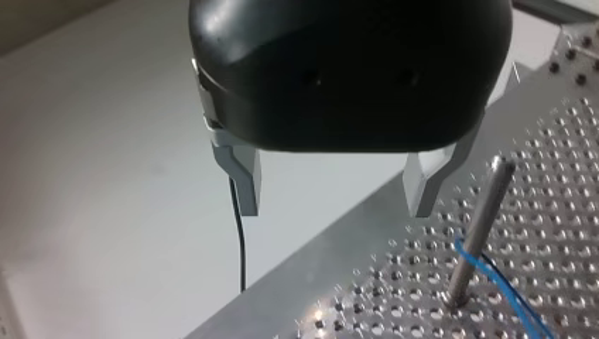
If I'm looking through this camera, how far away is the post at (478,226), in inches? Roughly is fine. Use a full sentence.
From the viewpoint of this photo, the post at (478,226) is 9 inches away.
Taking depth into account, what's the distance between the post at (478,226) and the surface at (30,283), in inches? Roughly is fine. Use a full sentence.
A string stretched from the post at (478,226) to the surface at (30,283) would measure 51 inches.
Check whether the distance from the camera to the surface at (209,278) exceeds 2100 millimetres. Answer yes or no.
No
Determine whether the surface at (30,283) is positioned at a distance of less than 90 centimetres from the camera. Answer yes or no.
No
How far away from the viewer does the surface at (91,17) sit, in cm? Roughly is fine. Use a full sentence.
From the viewpoint of this photo, the surface at (91,17) is 202 centimetres away.
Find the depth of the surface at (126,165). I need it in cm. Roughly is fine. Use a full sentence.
The surface at (126,165) sits 142 centimetres from the camera.
